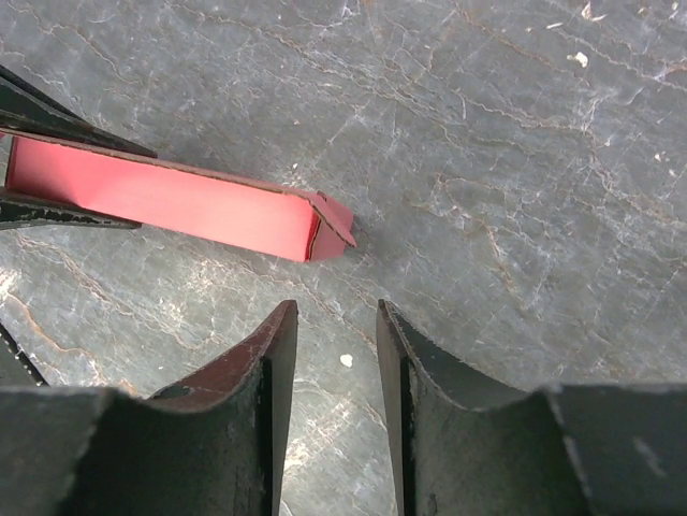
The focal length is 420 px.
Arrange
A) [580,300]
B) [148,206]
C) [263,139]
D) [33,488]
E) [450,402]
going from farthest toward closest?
[263,139] > [580,300] > [148,206] > [450,402] > [33,488]

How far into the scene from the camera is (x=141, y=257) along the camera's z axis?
0.248m

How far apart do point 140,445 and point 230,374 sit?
0.043 m

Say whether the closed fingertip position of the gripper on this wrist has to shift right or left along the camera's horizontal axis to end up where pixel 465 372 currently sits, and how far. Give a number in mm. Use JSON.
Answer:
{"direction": "right", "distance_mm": 27}

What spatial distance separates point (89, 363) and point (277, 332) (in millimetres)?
200

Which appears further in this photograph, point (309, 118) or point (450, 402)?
point (309, 118)

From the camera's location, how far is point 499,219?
22.3cm

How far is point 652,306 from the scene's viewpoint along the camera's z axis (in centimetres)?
21.2

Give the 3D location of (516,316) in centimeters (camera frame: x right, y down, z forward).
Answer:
(9.2, 3.0, 22.0)

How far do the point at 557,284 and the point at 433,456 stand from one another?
182mm

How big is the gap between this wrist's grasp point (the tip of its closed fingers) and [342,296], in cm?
8.3

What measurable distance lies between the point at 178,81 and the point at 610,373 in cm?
28.9

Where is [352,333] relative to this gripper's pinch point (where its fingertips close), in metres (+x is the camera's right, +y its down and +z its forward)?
(0.008, 0.023, 0.082)

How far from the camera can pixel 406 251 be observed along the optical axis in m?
0.228

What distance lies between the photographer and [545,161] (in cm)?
22.0

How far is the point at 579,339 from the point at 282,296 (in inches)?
6.26

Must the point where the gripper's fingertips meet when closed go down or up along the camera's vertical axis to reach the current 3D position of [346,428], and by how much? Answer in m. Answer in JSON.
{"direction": "down", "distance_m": 0.075}

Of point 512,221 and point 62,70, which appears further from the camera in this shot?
point 62,70

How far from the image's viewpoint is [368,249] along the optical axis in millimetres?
231

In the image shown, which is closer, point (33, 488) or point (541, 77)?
point (33, 488)

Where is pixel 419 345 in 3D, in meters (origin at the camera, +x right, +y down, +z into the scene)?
(0.019, 0.021, 0.101)

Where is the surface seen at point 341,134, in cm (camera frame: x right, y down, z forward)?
(0.0, -6.9, 23.4)

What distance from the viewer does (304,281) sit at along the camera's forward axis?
23.5 centimetres

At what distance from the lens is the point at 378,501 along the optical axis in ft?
0.746

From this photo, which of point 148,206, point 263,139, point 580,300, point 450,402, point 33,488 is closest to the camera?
point 33,488

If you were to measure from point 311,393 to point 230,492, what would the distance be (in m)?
0.170

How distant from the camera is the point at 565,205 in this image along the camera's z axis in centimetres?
21.9
